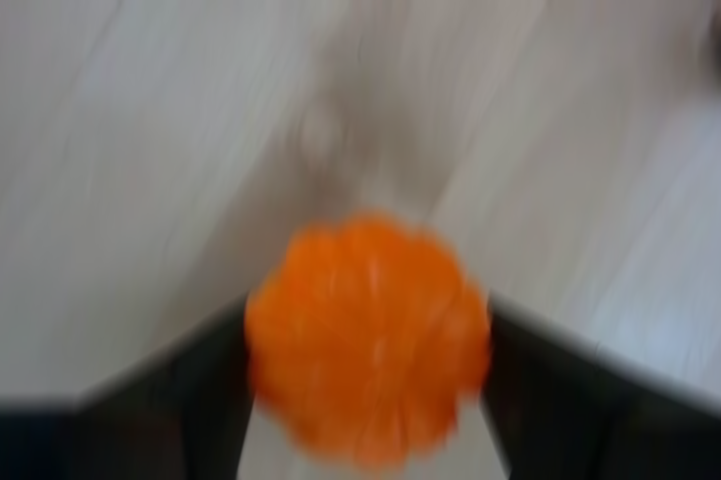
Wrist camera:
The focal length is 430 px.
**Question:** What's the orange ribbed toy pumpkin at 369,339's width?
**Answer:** The width of the orange ribbed toy pumpkin at 369,339 is 4.2 cm.

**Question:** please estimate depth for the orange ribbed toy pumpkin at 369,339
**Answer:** From the viewpoint of this photo, the orange ribbed toy pumpkin at 369,339 is 7.9 cm away.

